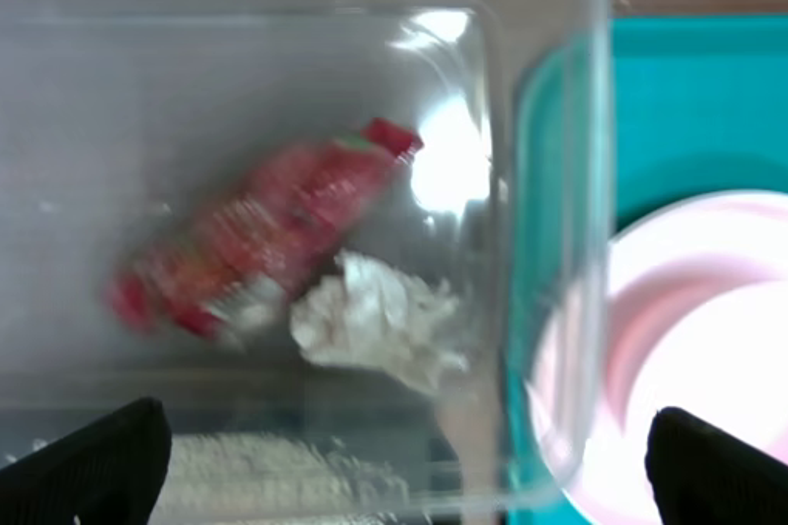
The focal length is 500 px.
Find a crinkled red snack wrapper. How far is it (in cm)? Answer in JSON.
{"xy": [215, 278], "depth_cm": 22.2}
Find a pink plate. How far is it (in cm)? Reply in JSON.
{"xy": [757, 284], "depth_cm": 19.9}
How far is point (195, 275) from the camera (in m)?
0.23
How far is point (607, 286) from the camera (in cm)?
23.2
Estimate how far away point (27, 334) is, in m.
0.24
